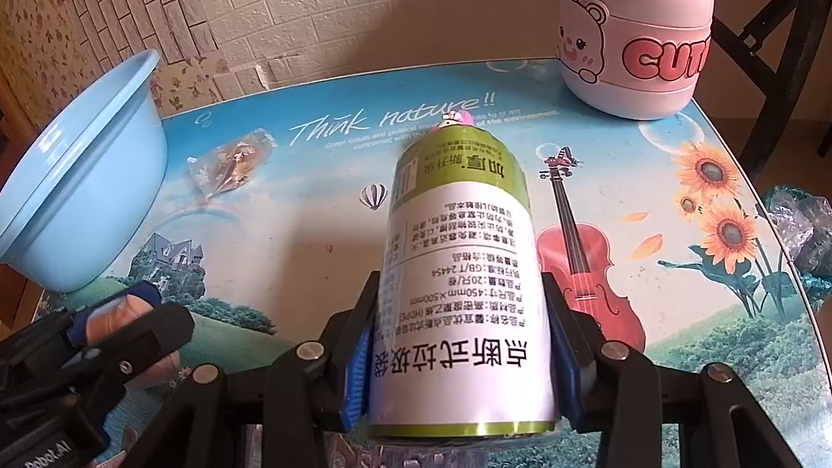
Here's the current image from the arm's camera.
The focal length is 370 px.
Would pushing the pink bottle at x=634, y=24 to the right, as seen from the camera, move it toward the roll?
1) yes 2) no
2

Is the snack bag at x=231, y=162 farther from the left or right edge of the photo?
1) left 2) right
2

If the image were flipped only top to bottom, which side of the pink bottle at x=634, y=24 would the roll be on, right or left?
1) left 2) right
1

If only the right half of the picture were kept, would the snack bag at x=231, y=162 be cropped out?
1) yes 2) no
1

